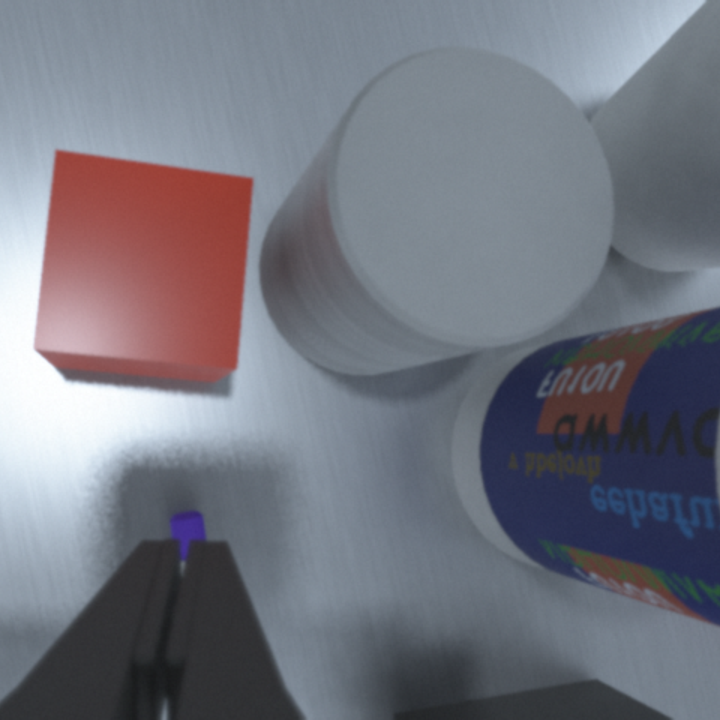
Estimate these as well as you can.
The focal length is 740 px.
EE-frame delta to the cube located at (143, 269): Left 1.2 cm, then up 3.3 cm, then forward 5.0 cm
EE-frame delta to the cylinder: Right 3.8 cm, then up 4.4 cm, then forward 3.5 cm
EE-frame delta to point (443, 362): Right 5.5 cm, then up 0.4 cm, then forward 9.3 cm
